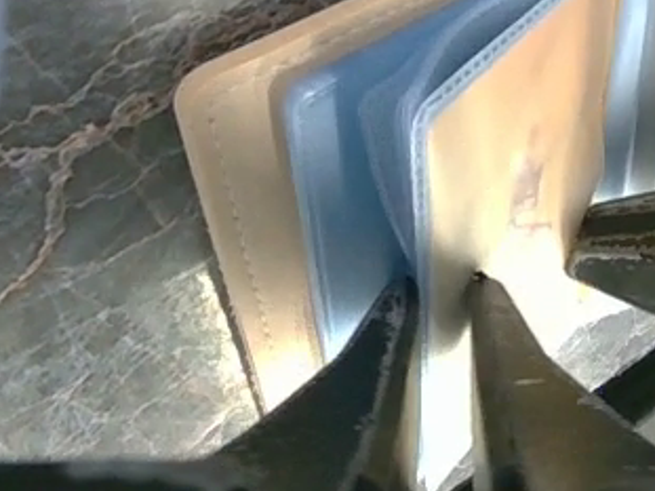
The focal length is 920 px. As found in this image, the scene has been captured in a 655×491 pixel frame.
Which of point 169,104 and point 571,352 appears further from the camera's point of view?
point 571,352

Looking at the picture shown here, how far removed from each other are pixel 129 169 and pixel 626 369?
0.178 meters

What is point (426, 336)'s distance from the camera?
0.116 m

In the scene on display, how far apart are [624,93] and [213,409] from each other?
0.294 feet

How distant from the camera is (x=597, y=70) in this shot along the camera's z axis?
0.487 feet

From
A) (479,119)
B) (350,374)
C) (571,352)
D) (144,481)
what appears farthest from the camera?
(571,352)

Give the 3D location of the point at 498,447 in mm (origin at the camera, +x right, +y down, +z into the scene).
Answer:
(16, 18, 82)

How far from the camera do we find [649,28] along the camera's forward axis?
15.3 cm

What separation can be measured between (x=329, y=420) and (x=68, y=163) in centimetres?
4.8

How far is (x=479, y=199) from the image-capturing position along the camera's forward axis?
0.140m

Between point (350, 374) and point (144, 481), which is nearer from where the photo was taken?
point (144, 481)

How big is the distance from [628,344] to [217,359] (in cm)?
12.3

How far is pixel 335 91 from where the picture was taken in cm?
12.6

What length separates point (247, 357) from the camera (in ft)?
0.495

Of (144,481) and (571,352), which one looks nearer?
(144,481)

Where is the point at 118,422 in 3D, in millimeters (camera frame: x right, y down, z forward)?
(-31, 26, 145)

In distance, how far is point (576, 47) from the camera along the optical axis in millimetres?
140

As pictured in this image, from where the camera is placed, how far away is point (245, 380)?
156mm

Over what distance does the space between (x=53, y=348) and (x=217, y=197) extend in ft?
0.098

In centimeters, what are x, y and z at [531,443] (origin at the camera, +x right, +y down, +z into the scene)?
(1.8, 1.8, 8.1)

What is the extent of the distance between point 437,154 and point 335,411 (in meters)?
0.047

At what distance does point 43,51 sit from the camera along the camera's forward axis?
105 millimetres

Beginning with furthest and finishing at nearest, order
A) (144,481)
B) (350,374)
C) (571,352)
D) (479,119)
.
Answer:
(571,352) > (479,119) > (350,374) > (144,481)
